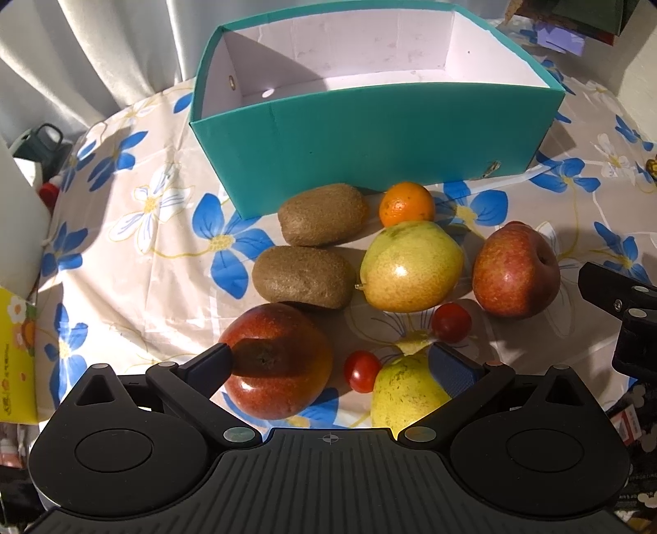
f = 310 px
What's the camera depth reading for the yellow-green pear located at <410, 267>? approx. 16.7 cm
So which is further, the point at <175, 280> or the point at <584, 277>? the point at <175, 280>
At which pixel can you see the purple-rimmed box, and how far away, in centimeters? no purple-rimmed box in this image
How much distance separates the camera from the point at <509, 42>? approx. 19.6 cm
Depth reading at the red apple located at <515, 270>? approx. 16.0 cm
